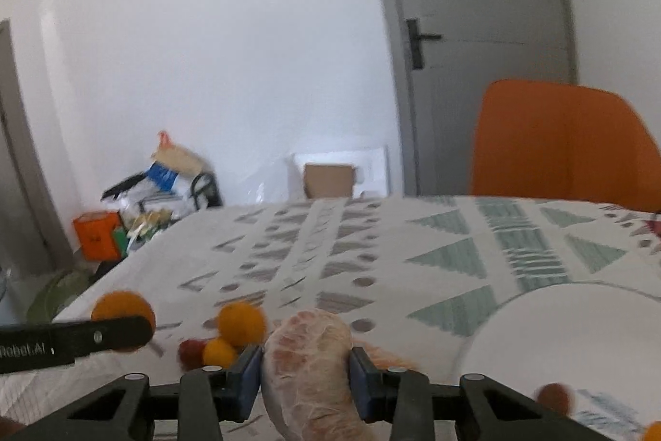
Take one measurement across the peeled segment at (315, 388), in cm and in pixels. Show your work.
True size ≈ 2.9 cm
Edges: (264, 402), (347, 380)
Size in the image = √((347 - 264)² + (402 - 380)²) = 86 px
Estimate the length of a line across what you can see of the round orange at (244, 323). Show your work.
True size ≈ 3.7 cm
Edges: (218, 329), (265, 319)
Size in the image = √((265 - 218)² + (329 - 319)²) = 48 px
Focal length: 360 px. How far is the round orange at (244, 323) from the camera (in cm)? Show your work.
Distance from the camera = focal length · true size / size in the image = 360 · 3.7 / 48 = 27.8 cm
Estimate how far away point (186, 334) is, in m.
0.30
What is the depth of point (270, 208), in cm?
52.9
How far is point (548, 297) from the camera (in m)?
0.20
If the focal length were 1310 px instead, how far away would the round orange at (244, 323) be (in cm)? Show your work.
Distance from the camera = focal length · true size / size in the image = 1310 · 3.7 / 48 = 101.0 cm
